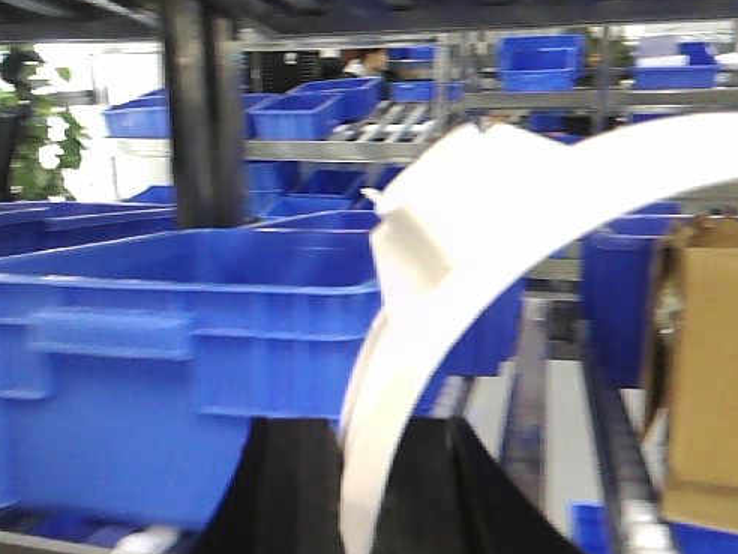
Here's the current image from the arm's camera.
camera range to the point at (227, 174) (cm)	91.8
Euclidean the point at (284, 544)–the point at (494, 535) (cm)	2.4
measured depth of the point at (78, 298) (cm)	46.4
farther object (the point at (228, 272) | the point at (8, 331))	point at (228, 272)
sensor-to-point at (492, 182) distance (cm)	11.3
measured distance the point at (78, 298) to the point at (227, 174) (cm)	47.5
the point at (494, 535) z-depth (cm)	8.5
